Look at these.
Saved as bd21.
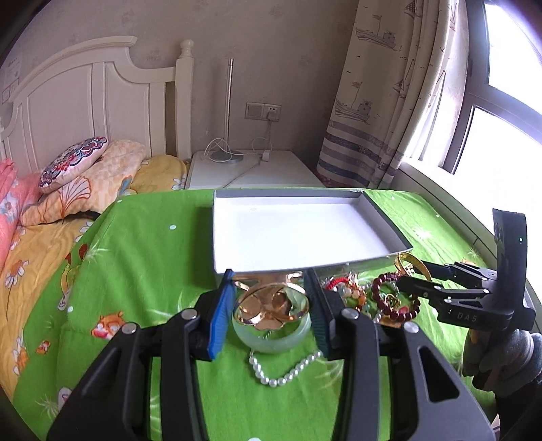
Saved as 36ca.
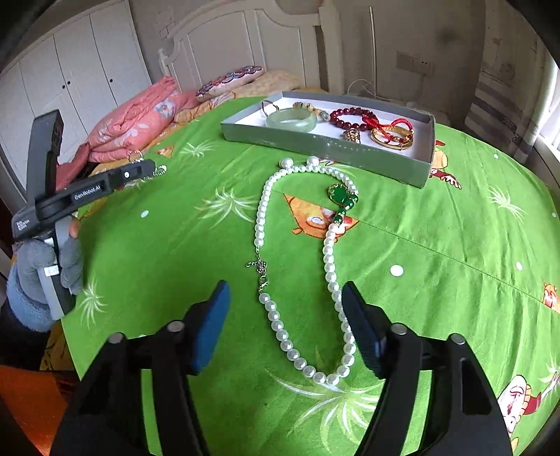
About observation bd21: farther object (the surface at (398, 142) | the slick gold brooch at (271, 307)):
The surface at (398, 142).
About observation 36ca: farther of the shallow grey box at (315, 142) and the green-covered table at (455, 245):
The shallow grey box.
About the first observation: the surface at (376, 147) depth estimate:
0.712 metres.
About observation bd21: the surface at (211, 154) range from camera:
0.895 metres.
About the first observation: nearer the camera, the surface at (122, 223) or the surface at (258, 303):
The surface at (258, 303).
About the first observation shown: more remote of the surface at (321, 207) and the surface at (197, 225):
The surface at (321, 207).
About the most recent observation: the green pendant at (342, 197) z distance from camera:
0.190 metres.
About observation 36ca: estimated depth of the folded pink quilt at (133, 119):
0.779 metres.
